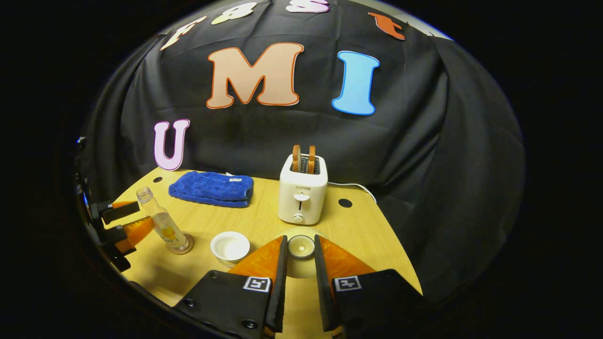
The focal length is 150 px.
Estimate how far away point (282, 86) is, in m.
0.456
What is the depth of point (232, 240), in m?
0.284
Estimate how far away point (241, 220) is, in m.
0.409
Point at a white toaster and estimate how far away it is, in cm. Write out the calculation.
Pixel: (302, 186)
Edges: (279, 186), (325, 192)
Size in the image = √((325 − 279)² + (192 − 186)²) = 46 px
Real size ≈ 11.3 cm
Depth = focal length × real size / size in the image = 150 × 11.3 / 46 = 36.8 cm
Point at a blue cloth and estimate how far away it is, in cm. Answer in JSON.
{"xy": [212, 189], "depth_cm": 47.7}
